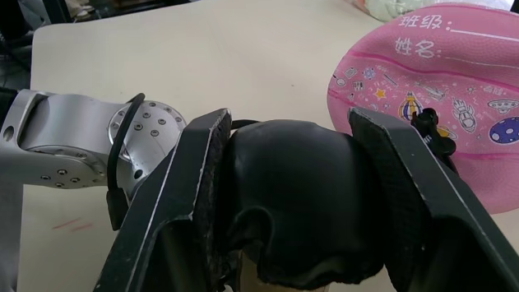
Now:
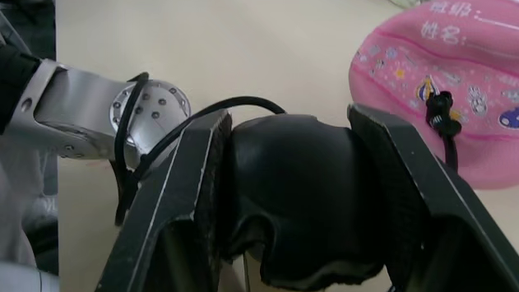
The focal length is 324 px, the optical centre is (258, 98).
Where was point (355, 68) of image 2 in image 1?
[333, 93]
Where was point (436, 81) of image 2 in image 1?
[419, 97]
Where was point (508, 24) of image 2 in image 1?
[484, 32]
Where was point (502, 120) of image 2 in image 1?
[492, 135]
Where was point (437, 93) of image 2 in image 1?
[421, 111]
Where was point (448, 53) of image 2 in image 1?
[427, 67]
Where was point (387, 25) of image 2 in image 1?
[361, 45]
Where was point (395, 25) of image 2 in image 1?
[369, 43]
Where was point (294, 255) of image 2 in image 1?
on the gripper
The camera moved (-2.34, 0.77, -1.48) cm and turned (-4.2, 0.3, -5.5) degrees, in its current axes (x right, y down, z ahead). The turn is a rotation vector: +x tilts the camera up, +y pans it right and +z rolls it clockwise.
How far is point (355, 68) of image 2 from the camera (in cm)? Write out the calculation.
Same point in image 1: (333, 93)
Lens distortion: small
Without the rotation = (333, 93) rotated by (4.2, -0.3, 5.5) degrees = (333, 76)
Shift in x = 333 − 355 = -22 px
Pixels from centre = 333 − 258 = 75 px
Depth = (focal length × move right − pixels from centre × move ahead) ÷ shift = (324 × (-2.34) − 75 × (-1.48)) ÷ (-22) = (-758.16 − (-111)) ÷ (-22) = -647.16 ÷ (-22) = 29.4 cm
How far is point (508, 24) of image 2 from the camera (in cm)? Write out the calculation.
Same point in image 1: (484, 32)
Lens distortion: small
Without the rotation = (484, 32) rotated by (4.2, -0.3, 5.5) degrees = (491, 30)
Shift in x = 491 − 508 = -17 px
Pixels from centre = 491 − 258 = 233 px
Depth = (focal length × move right − pixels from centre × move ahead) ÷ shift = (324 × (-2.34) − 233 × (-1.48)) ÷ (-17) = (-758.16 − (-344.84)) ÷ (-17) = -413.32 ÷ (-17) = 24.3 cm
